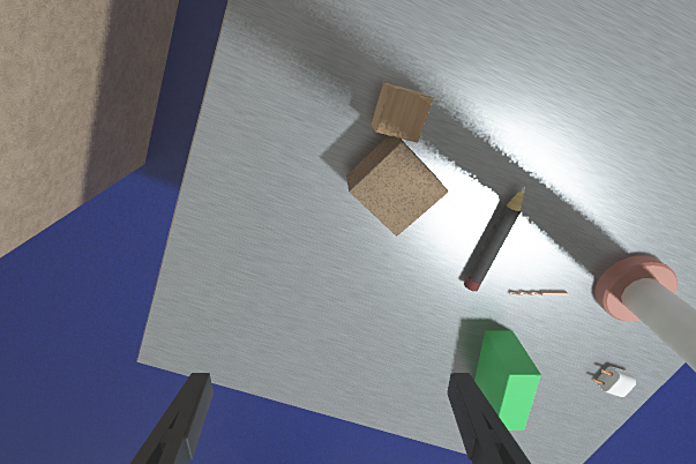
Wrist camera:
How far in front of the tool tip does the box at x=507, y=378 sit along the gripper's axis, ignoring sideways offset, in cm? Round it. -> 26
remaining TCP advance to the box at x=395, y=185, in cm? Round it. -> 29
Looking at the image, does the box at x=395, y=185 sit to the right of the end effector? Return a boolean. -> True
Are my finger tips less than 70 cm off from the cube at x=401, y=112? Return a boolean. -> True
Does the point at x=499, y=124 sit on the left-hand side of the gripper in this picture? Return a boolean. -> False
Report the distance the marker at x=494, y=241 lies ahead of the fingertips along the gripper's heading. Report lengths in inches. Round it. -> 13
